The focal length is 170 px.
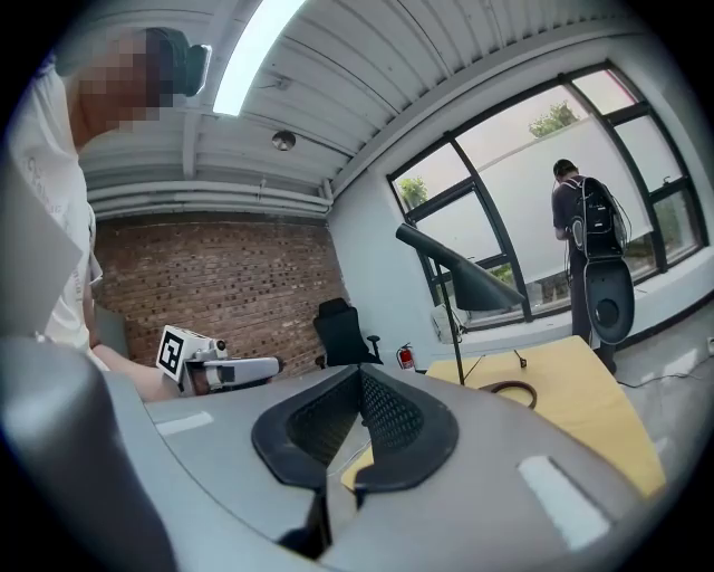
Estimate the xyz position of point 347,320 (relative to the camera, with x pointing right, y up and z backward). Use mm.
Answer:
(-130, -429, -1870)

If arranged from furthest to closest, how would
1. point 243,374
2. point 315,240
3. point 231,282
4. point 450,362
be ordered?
point 315,240
point 231,282
point 450,362
point 243,374

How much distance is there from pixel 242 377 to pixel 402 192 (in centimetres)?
235.7

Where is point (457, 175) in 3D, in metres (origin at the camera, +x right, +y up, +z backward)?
(1.083, 1.162, -1.509)

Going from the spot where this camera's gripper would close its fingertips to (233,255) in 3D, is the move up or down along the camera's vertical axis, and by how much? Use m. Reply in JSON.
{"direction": "up", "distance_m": 0.345}

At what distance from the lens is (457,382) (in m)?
0.474

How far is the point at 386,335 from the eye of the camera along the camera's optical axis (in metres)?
2.108

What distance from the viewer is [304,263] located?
215.0 cm

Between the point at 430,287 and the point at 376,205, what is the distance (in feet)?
3.909

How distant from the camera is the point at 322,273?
230.5 centimetres

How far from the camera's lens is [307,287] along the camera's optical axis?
2095mm

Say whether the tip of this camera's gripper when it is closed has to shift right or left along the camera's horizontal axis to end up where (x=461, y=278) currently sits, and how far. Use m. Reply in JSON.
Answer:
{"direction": "right", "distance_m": 0.232}

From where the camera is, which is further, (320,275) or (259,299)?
(320,275)

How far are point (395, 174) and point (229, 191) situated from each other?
1993 mm

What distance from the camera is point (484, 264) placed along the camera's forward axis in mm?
1463

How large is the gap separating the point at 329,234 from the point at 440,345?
2.182 m

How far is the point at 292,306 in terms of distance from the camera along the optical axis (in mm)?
1896

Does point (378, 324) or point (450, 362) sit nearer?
point (450, 362)

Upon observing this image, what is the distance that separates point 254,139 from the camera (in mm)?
1229

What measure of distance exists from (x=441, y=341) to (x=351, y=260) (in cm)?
153.3

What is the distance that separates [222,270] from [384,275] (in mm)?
1811

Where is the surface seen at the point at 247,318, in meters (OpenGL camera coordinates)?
(-1.145, -0.377, -1.520)

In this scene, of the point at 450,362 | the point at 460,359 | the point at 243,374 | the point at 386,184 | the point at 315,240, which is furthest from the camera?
the point at 315,240

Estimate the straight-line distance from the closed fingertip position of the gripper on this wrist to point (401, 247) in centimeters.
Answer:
184.2

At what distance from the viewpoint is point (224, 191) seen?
4.420ft

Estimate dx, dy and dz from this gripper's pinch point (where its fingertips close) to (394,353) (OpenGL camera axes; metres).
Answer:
(0.461, -0.865, -1.936)
